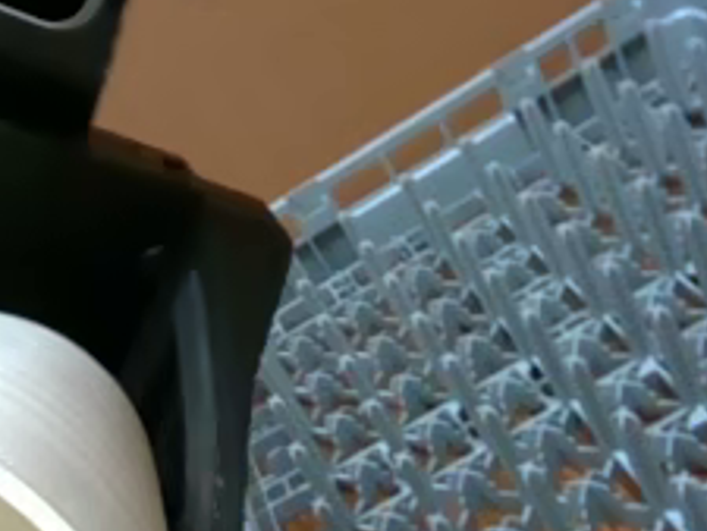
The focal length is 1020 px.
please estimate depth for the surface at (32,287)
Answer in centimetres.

18.8 cm

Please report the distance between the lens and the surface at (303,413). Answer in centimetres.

74.2 cm

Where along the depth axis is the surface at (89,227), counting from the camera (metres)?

0.187 m

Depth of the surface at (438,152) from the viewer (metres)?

0.846 m

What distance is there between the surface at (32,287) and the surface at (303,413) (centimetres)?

56.4 cm

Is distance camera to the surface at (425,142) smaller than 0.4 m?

no

